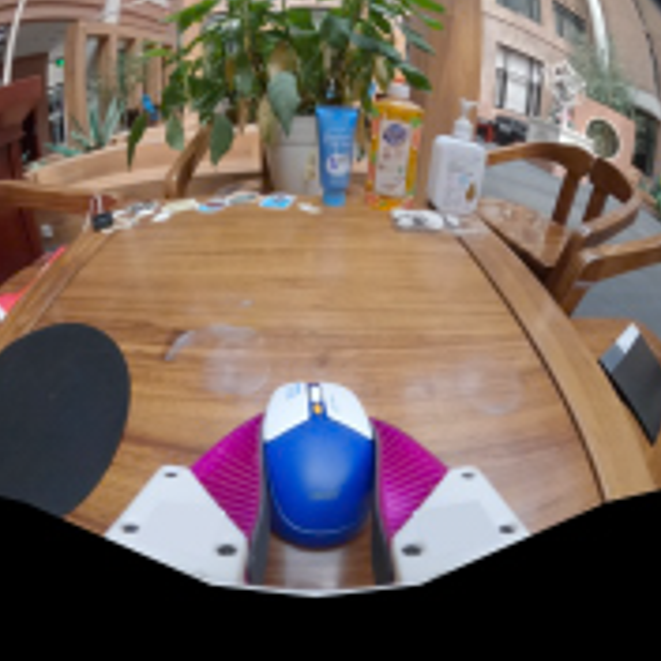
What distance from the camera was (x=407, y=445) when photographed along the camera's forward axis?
0.123m

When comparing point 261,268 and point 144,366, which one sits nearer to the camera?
point 144,366

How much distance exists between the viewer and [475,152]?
1.391 ft

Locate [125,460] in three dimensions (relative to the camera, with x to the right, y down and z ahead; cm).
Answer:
(-13.0, 8.8, 16.9)

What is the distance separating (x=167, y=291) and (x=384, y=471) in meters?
0.287

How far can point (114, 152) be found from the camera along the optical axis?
1.565m

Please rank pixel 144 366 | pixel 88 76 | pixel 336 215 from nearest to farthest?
1. pixel 144 366
2. pixel 336 215
3. pixel 88 76

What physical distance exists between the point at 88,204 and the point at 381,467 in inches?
33.70

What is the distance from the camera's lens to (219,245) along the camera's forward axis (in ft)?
1.248

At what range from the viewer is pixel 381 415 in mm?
216

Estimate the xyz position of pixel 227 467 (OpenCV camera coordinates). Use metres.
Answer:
(-0.034, 0.047, 0.101)

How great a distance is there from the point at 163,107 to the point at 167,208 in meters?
0.633

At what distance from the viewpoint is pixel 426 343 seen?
0.270 meters

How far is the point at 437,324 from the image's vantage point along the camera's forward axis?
28.9cm

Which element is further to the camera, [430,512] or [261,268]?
[261,268]

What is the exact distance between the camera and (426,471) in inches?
4.03

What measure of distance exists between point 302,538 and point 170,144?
1.125 m

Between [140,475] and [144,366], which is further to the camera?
[144,366]

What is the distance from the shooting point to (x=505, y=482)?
17.4 cm

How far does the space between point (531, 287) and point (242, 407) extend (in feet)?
1.143

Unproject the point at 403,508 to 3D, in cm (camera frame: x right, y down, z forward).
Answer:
(2.1, 5.2, 8.3)

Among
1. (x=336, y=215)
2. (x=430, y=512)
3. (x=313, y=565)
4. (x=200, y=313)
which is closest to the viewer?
(x=430, y=512)

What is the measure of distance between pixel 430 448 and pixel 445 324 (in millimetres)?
130
